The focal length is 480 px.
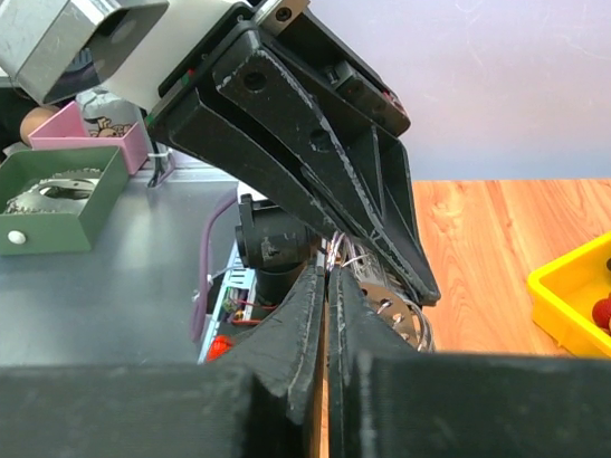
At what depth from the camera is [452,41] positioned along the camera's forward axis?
67.6cm

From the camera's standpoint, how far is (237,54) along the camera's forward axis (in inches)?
6.34

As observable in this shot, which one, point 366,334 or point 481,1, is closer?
point 366,334

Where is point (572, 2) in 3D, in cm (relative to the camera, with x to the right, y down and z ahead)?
(36.5, -30.9, 62.8)

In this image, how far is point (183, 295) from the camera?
612 millimetres

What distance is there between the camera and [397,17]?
2.175ft

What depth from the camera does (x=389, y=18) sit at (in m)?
0.665

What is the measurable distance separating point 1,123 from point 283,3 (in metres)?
1.514

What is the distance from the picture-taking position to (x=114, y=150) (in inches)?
31.83

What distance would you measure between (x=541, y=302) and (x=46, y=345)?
1.827 ft

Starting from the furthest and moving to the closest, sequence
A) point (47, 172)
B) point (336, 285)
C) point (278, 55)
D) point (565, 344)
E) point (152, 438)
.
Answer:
1. point (47, 172)
2. point (565, 344)
3. point (278, 55)
4. point (336, 285)
5. point (152, 438)

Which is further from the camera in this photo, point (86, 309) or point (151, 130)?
point (86, 309)

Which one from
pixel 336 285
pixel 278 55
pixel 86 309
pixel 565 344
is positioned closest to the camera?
pixel 336 285

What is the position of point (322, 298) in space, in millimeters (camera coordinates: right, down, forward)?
(4, 17, 115)

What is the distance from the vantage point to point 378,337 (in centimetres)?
8.9

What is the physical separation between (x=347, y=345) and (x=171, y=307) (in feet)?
1.791

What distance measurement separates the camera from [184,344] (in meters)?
0.551

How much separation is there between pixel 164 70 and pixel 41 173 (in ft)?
2.499

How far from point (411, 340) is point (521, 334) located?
1.319 feet

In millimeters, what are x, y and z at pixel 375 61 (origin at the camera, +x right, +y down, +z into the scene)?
(106, -249, 705)

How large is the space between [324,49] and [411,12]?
0.534 metres

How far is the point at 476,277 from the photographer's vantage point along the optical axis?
23.44 inches

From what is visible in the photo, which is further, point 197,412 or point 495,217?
point 495,217
